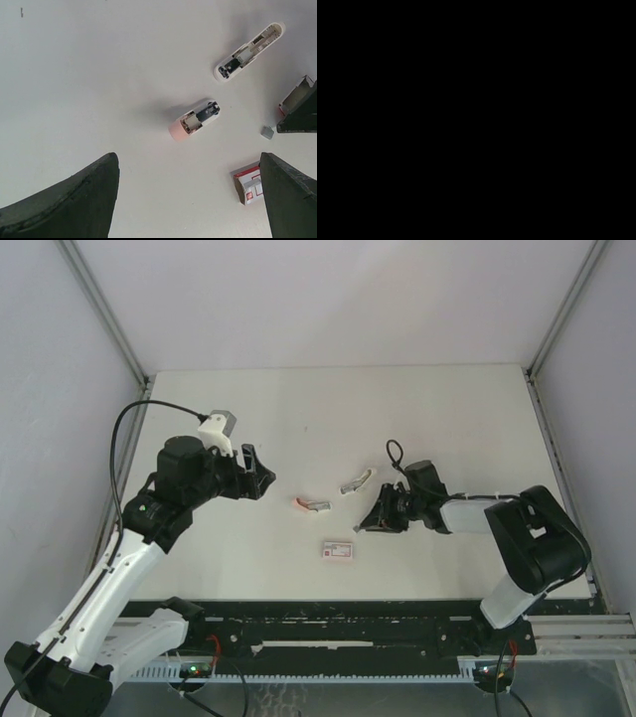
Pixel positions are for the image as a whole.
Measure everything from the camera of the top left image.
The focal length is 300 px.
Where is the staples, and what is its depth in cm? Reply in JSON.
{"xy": [267, 132], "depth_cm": 42.7}
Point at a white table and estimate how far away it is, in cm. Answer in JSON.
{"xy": [36, 60], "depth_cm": 34.8}
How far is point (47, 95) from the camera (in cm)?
34.5
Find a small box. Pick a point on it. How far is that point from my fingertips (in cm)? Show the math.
Where the fingertips would meet: pixel (189, 159), depth ≈ 14.9 cm
Small box: pixel (249, 185), depth ≈ 38.7 cm
Forward = object depth - fingertip depth = 38.7 - 14.9 = 23.8 cm
Right of the fingertips ≈ 7.4 cm
Down from the fingertips ≈ 6.1 cm
Total distance = √(forward² + right² + down²) = √(23.8² + 7.4² + 6.1²) = 25.7 cm
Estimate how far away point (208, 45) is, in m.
0.426
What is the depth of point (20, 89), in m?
0.337
